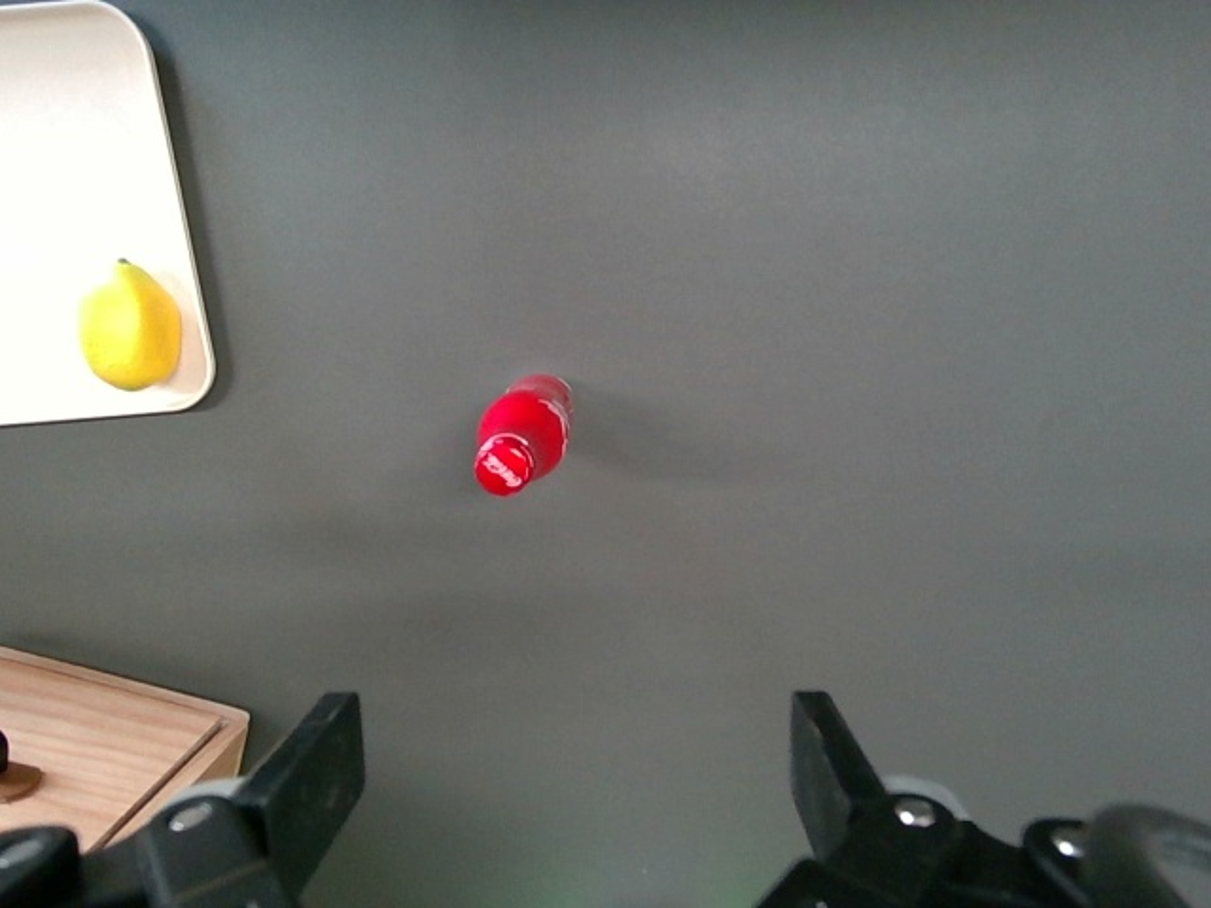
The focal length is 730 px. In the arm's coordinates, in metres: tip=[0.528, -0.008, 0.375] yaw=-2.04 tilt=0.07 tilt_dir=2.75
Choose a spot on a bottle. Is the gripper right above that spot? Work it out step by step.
Bottle: pixel (526, 424)
Going straight down, the gripper lands at: (600, 422)
Gap right in the image ≈ -0.035 m
Gap up in the image ≈ 0.023 m
Image right, in the arm's axes = (cos(yaw), sin(yaw)) = (cos(-2.04), sin(-2.04)) = (-0.452, -0.892)
Image up, in the arm's axes = (-sin(yaw), cos(yaw)) = (0.892, -0.452)
Move = gap right · image right + gap up · image up = -0.035 · (-0.452, -0.892) + 0.023 · (0.892, -0.452) = (0.036, 0.021) m
Target = tip + move = (0.528, -0.008) + (0.036, 0.021) = (0.564, 0.013) m
Length of the move = √(0.036² + 0.021²) = 0.042 m
Lined up (within 0.02 m)? 0.042 ≥ 0.02, so no
